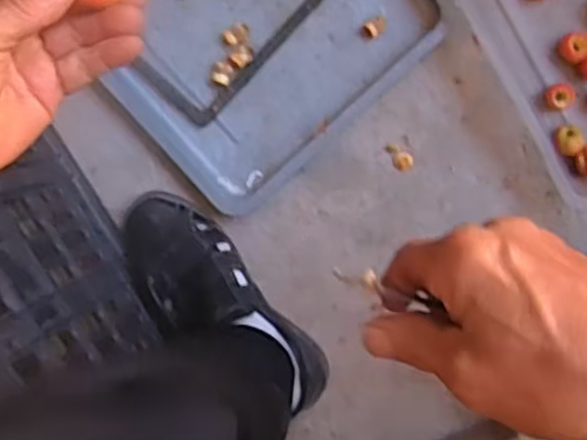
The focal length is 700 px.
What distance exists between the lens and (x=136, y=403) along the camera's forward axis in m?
0.338

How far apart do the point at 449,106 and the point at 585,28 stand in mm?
155

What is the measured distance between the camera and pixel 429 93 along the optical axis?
68.7 centimetres

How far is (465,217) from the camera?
70.2cm

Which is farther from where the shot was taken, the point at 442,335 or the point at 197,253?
the point at 197,253

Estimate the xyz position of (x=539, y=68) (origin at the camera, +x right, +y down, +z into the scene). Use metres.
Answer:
(0.244, -0.150, 0.656)

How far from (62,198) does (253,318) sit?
23.3 cm

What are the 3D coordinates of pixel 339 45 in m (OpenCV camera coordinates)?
(0.048, -0.177, 0.691)

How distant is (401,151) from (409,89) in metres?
0.063

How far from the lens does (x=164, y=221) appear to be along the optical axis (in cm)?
71.0

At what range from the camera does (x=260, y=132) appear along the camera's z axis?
71.6 centimetres

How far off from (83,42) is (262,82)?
1.046 feet

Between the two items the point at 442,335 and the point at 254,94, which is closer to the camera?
the point at 442,335

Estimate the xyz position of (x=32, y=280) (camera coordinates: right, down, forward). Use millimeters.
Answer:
(-208, 46, 621)

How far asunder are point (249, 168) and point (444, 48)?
0.230 meters

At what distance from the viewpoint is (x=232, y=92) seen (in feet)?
2.331

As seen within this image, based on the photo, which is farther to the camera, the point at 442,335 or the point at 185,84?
the point at 185,84

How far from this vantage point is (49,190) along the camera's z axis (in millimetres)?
727

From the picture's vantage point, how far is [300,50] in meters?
0.700

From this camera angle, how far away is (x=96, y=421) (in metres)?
0.324

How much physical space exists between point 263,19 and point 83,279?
0.985 feet
